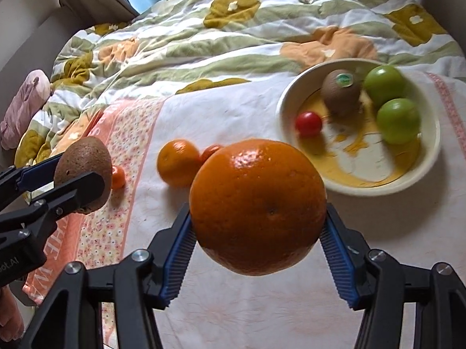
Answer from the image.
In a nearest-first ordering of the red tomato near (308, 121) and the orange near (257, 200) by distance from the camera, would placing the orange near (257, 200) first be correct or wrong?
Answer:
correct
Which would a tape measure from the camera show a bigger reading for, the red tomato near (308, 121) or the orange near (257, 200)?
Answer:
the red tomato
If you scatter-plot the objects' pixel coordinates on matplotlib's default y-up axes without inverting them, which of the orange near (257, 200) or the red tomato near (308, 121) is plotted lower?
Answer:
the red tomato
